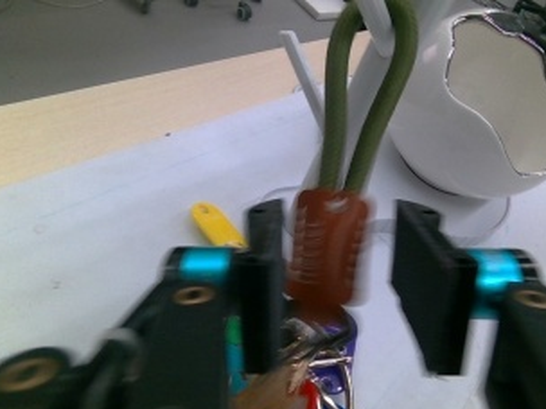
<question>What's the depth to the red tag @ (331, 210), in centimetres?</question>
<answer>9.8 cm</answer>
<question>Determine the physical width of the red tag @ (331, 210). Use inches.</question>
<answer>0.7 in</answer>
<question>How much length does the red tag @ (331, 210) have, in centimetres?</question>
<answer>3.1 cm</answer>
